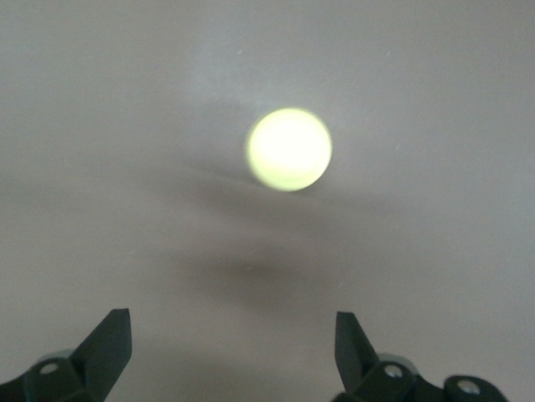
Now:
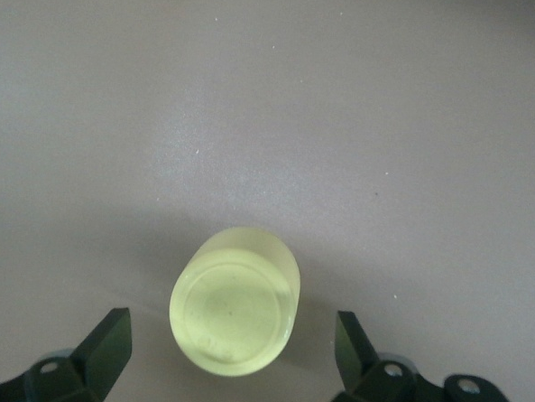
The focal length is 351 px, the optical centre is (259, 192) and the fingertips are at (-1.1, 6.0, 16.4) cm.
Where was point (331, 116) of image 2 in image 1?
[341, 11]
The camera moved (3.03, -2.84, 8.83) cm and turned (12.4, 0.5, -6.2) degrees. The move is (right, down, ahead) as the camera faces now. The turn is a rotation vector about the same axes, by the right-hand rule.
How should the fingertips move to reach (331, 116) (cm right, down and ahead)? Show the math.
In image 1: (341, 11)
Lens distortion: small, but there's too little parallax to triangulate reliably
Depth ~ 24.1 cm
Right of the camera = (x - centre x) * depth / focal length = (331 - 259) * 24.1 / 351 = 4.9 cm
Down from the camera = (y - centre y) * depth / focal length = (116 - 192) * 24.1 / 351 = -5.2 cm
From the fingertips = (right, down, depth) - fingertips = (4.9, -5.2, 24.1) - (-1.1, 6.0, 16.4) = (6.0, -11.2, 7.7) cm
Between the fingers? no
